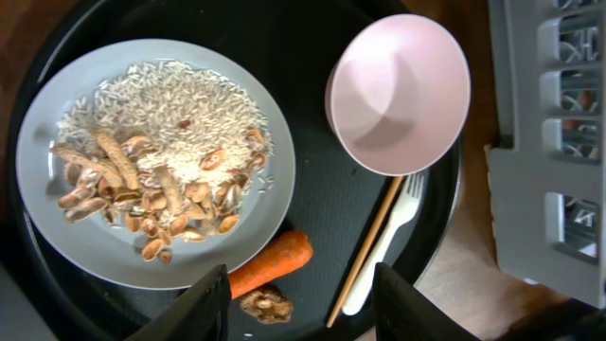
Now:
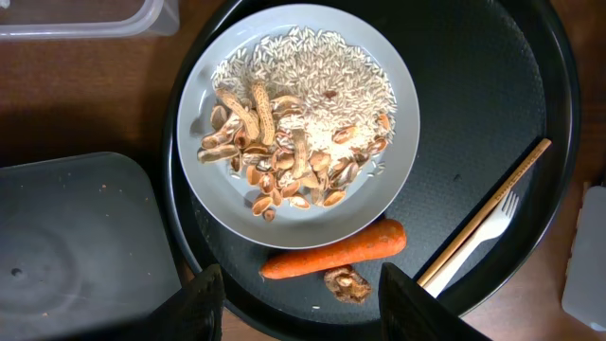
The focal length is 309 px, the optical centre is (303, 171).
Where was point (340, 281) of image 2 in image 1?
[259, 304]
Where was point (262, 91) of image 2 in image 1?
[106, 138]
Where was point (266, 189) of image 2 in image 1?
[152, 232]
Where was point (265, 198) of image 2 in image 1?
[154, 241]
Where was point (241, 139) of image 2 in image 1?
[109, 189]
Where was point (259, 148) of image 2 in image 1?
[128, 193]
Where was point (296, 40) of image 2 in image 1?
[138, 77]
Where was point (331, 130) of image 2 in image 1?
[196, 159]
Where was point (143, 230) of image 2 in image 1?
[29, 306]
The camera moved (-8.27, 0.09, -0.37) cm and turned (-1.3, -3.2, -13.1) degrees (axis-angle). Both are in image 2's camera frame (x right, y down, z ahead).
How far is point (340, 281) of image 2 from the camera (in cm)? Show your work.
Same point in image 1: (259, 304)
Lens distortion: small
Corrected for the turn = (259, 304) rotated by (1.3, 3.2, 13.1) degrees = (249, 283)
Shift in x = 249 - 340 = -91 px
Pixels from centre = 249 - 303 = -54 px
Depth = (focal length * move right - pixels from centre * move ahead) / shift = (309 * (-8.27) - (-54) * (-0.37)) / (-91) = (-2555.43 - 19.98) / (-91) = -2575.41 / (-91) = 28.3 cm
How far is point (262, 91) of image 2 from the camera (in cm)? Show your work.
Same point in image 1: (106, 138)
Lens distortion: small
Corrected for the turn = (106, 138) rotated by (1.3, 3.2, 13.1) degrees = (141, 91)
Shift in x = 141 - 262 = -121 px
Pixels from centre = 141 - 303 = -162 px
Depth = (focal length * move right - pixels from centre * move ahead) / shift = (309 * (-8.27) - (-162) * (-0.37)) / (-121) = (-2555.43 - 59.94) / (-121) = -2615.37 / (-121) = 21.6 cm
